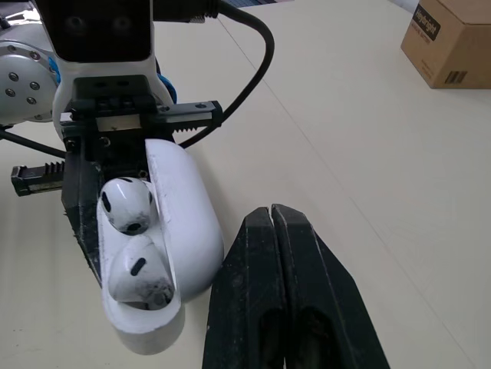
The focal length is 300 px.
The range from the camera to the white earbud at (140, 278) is seven centimetres.
